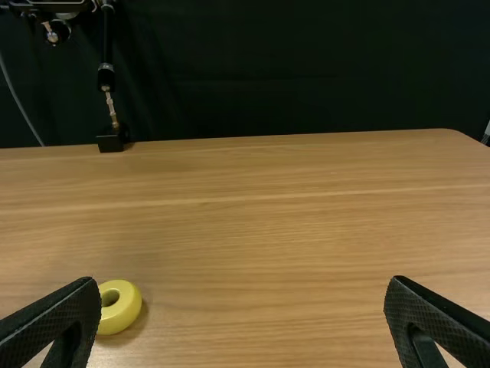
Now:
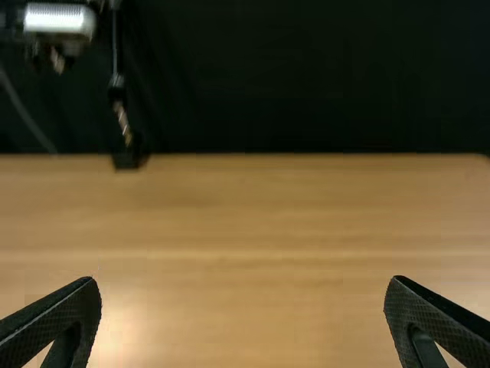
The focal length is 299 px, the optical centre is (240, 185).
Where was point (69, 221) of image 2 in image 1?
[50, 187]
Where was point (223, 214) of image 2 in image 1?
[203, 174]
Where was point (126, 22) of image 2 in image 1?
[117, 24]
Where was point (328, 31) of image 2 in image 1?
[293, 25]
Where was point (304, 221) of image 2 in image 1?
[282, 176]
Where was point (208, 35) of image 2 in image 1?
[189, 33]
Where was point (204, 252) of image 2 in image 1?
[182, 200]
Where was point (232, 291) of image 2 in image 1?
[209, 225]
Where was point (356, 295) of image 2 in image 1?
[334, 222]
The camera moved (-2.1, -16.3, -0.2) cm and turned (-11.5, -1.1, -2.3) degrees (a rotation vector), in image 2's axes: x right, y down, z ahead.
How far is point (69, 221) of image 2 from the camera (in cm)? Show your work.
Match in image 1: (50, 187)
Lens distortion: small
With the camera's turn undone = (50, 187) rotated by (11.5, 1.1, 2.3) degrees = (55, 119)
Shift in y = 119 - 221 = -102 px
Pixels from centre = 119 - 185 = -66 px
Depth = (focal length · move down - pixels from centre · move ahead) / shift = (299 · (-16.3) - (-66) · (-0.2)) / (-102) = (-4873.7 - 13.2) / (-102) = -4886.9 / (-102) = 47.9 cm
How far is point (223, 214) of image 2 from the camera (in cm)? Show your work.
Match in image 1: (203, 174)
Lens distortion: small
With the camera's turn undone = (203, 174) rotated by (11.5, 1.1, 2.3) degrees = (210, 111)
Shift in y = 111 - 214 = -103 px
Pixels from centre = 111 - 185 = -74 px
Depth = (focal length · move down - pixels from centre · move ahead) / shift = (299 · (-16.3) - (-74) · (-0.2)) / (-103) = (-4873.7 - 14.8) / (-103) = -4888.5 / (-103) = 47.5 cm
